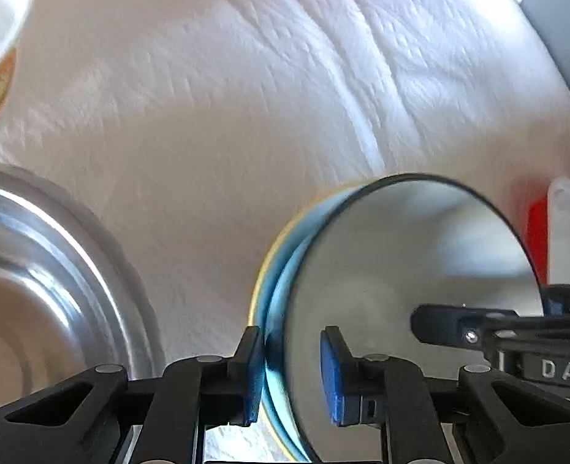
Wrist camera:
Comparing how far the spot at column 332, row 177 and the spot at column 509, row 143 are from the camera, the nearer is the spot at column 332, row 177.
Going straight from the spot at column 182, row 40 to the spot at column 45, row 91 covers 9 cm.
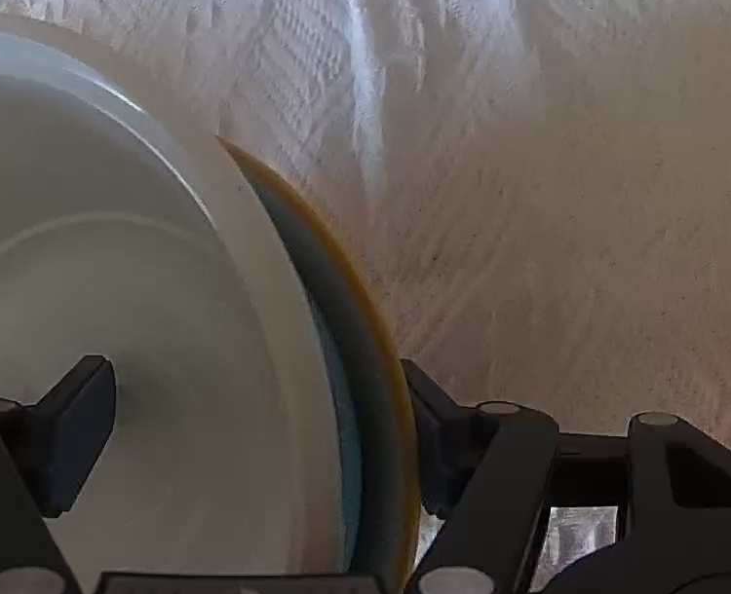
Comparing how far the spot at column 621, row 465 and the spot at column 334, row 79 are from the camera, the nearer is the spot at column 621, row 465.
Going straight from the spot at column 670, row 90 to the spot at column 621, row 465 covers 12 cm.
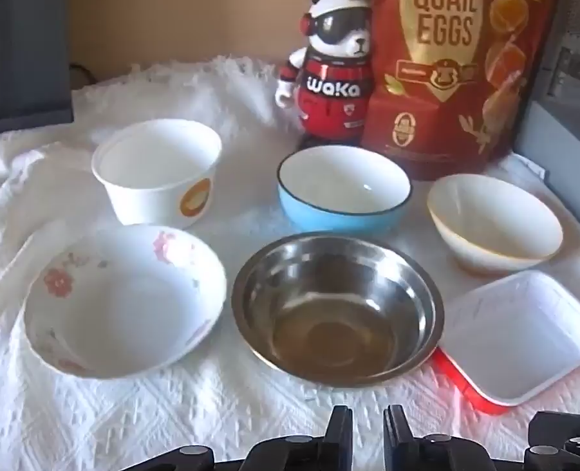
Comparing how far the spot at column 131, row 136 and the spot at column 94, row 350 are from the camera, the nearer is the spot at column 94, row 350.
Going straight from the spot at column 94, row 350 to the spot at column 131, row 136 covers 27 cm.
